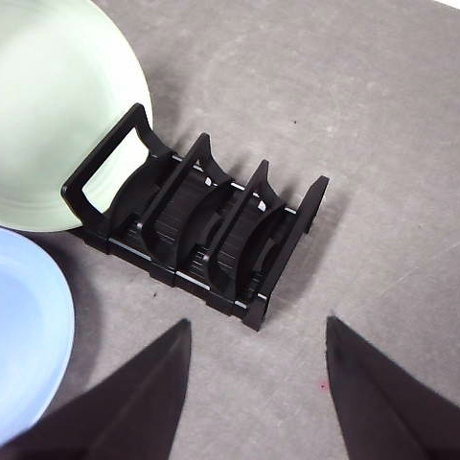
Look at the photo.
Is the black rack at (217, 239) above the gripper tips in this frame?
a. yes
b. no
a
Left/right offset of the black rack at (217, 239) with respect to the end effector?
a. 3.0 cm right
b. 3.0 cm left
b
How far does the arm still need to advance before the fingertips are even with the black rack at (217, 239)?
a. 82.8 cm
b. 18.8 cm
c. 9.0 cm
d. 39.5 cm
b
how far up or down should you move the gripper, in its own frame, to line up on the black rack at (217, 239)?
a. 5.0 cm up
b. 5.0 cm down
b
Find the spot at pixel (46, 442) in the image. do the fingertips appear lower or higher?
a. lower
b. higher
b
